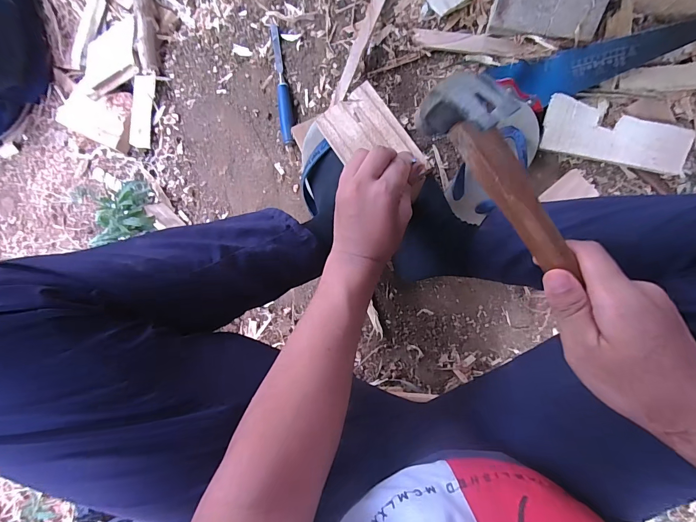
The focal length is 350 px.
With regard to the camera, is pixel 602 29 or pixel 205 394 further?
pixel 602 29

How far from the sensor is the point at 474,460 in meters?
0.272

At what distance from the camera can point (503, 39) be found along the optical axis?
1.938 ft

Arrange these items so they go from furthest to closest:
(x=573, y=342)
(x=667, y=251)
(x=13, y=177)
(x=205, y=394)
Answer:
(x=13, y=177), (x=667, y=251), (x=205, y=394), (x=573, y=342)

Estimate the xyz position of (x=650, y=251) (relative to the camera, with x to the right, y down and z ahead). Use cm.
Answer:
(27.2, -0.9, 31.8)

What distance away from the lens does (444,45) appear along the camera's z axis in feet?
2.008

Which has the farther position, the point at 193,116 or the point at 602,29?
the point at 193,116

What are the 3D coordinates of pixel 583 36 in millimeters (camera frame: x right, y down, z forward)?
(381, -363, 570)

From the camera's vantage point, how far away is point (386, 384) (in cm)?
59.9

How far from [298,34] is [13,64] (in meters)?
0.711

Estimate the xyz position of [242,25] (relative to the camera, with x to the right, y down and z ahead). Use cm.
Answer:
(-20.5, -45.6, 68.5)

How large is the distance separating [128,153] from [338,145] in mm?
583

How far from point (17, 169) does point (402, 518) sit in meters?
1.167

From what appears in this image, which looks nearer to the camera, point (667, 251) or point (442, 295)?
point (667, 251)

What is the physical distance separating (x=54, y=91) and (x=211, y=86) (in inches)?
20.55

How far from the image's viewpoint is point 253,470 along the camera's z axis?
213mm

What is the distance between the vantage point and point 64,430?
22.1cm

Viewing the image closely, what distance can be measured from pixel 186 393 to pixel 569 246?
11.49 inches

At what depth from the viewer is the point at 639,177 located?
606mm

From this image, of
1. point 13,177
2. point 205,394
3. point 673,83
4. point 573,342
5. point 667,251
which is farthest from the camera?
point 13,177

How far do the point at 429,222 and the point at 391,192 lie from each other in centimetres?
18.8

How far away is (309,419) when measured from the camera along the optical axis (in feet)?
0.805

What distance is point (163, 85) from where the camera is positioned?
745 millimetres
